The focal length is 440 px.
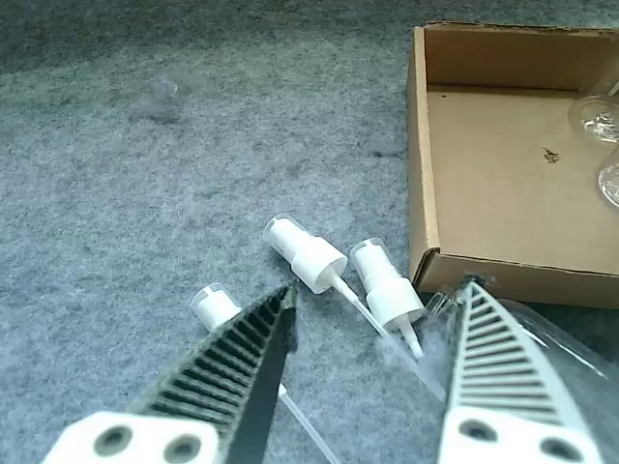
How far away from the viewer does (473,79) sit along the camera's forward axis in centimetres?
27.7

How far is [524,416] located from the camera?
75 millimetres

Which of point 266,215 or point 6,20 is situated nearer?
point 266,215

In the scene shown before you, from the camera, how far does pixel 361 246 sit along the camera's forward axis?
0.210m

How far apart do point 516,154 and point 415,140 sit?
73mm

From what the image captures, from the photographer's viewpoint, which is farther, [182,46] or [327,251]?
[182,46]

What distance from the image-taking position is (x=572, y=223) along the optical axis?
0.751 feet

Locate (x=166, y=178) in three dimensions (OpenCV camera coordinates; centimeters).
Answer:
(-8.3, -3.1, 25.5)

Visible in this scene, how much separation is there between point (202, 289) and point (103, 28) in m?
0.234

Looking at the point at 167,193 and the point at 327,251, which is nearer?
the point at 327,251

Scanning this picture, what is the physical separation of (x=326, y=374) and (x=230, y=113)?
0.173m

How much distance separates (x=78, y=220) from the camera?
242 millimetres

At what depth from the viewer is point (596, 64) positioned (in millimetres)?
258

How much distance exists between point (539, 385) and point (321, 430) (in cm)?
12.2

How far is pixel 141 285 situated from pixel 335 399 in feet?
0.362

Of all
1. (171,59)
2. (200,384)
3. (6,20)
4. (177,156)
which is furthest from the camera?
(6,20)

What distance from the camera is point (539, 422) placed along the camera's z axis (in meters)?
0.073

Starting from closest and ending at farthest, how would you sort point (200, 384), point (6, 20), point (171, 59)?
point (200, 384), point (171, 59), point (6, 20)

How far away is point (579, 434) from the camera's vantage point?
68 mm

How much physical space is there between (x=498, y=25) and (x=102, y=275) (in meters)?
0.258

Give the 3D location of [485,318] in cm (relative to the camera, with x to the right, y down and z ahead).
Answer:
(4.1, 2.0, 10.1)

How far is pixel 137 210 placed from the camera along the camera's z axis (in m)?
0.244

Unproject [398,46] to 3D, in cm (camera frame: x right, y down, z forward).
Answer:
(6.3, -12.9, 30.8)
